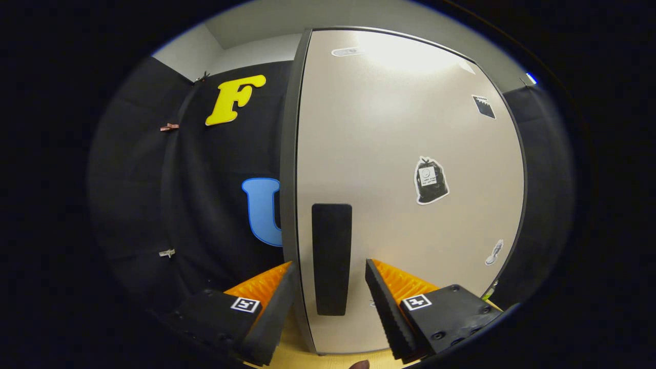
1. the depth at the shoe cabinet door at (405, 153)?
~15.5 centimeters
2. I wonder if the spot at (249, 101) is further away from the camera than the black bag at (430, 180). (Y/N)
Y
3. How far apart, point to point, are the black bag at (430, 180) and the black booth cloth at (205, 205)?
~78.0 centimeters
